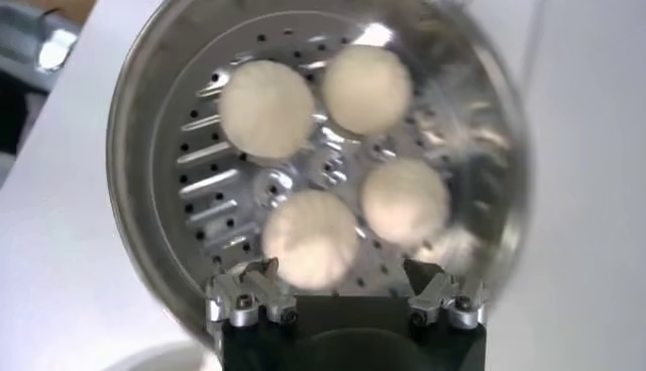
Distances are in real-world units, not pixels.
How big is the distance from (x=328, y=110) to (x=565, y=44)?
44.0 centimetres

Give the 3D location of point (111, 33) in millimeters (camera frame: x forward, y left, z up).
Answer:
(399, 259, 187)

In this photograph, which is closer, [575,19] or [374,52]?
[374,52]

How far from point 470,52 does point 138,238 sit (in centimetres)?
28.8

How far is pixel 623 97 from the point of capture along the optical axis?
388 mm

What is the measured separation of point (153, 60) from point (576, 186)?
46.7 centimetres

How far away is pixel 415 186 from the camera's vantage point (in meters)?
0.281

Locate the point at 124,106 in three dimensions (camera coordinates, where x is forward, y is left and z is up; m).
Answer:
(0.192, 0.117, 0.048)

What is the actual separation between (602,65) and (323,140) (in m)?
0.399

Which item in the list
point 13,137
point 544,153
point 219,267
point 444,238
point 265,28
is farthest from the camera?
point 13,137

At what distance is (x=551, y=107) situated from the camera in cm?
48.3

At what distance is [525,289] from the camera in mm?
437

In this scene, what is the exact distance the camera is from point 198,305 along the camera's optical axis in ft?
0.756

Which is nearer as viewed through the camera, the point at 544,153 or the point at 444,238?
the point at 444,238

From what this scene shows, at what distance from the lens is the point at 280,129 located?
249 mm

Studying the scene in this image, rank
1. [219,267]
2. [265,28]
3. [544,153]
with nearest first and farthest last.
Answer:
[219,267] → [265,28] → [544,153]

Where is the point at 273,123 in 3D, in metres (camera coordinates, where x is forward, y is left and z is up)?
(0.246, 0.039, 0.048)

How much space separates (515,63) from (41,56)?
3.598 ft

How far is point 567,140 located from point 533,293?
0.206 m

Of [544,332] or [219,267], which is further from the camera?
[544,332]

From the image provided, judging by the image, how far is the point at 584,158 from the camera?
407mm

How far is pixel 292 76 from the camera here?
0.840 ft

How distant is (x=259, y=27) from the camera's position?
287mm
